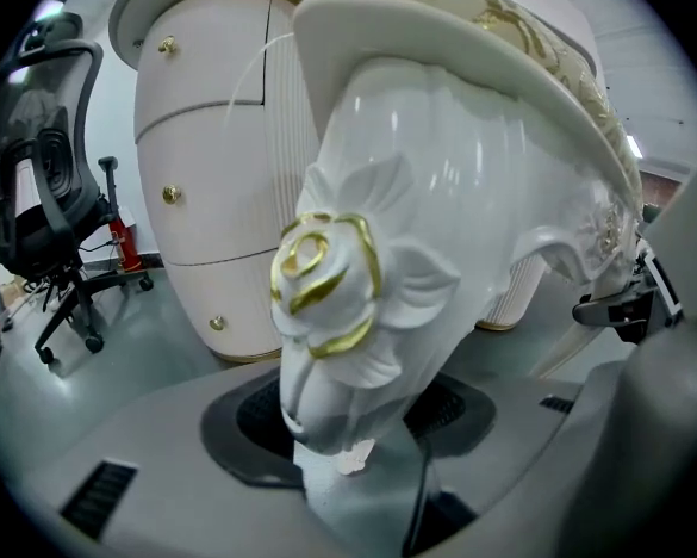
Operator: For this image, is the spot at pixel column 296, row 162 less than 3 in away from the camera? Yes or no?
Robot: No
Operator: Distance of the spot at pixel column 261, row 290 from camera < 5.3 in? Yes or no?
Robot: No
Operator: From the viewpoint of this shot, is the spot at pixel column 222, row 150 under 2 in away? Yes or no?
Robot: No
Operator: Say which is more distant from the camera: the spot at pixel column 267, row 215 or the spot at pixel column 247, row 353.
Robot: My answer is the spot at pixel column 247, row 353.
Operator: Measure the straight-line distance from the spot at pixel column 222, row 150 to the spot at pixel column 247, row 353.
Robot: Best guess: 11.5 in.
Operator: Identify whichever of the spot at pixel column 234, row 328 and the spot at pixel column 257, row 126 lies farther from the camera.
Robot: The spot at pixel column 234, row 328.
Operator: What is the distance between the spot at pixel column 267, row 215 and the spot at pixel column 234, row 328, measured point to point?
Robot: Around 6.7 in.
